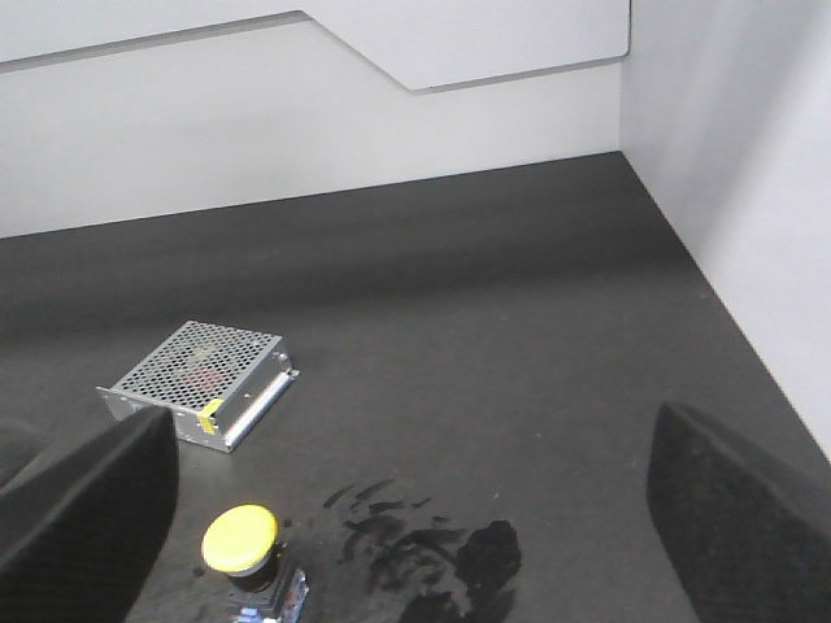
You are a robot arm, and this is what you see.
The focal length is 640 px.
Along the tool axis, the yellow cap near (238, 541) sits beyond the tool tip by 16.9 cm.
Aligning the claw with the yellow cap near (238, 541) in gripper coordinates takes 9.0 cm left and 17.3 cm down.
